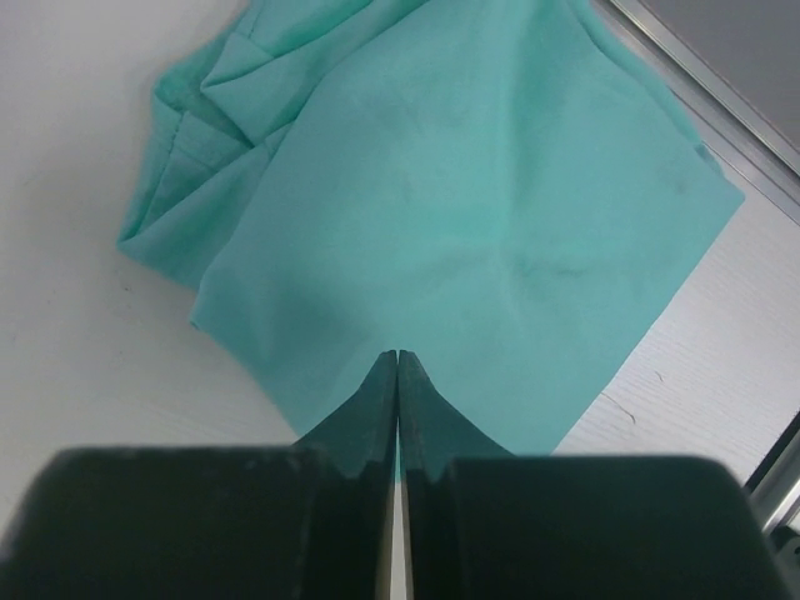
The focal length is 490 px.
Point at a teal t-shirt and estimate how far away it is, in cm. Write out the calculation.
Location: (465, 184)
Opposite edges: (247, 368), (604, 26)
Apparent size = √((604 − 247)² + (368 − 26)²) = 494 px
Physical size ≈ 18.0 cm
Distance = focal length × physical size / apparent size = 490 × 18.0 / 494 = 17.9 cm
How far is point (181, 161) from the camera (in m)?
0.182
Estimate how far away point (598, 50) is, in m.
0.181
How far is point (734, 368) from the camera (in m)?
0.282
